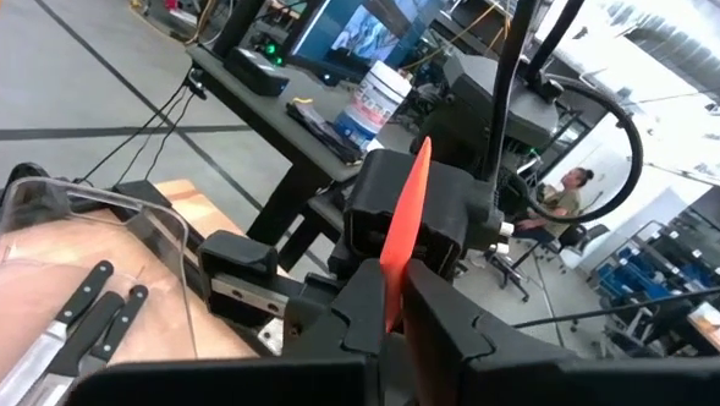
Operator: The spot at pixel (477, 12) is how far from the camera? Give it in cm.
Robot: about 459 cm
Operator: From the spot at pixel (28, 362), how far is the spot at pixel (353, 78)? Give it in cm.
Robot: about 92 cm
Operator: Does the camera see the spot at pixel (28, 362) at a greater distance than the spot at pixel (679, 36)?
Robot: no
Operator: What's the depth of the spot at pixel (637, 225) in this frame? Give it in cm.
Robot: about 488 cm
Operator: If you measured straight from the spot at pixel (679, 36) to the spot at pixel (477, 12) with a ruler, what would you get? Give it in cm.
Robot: about 197 cm
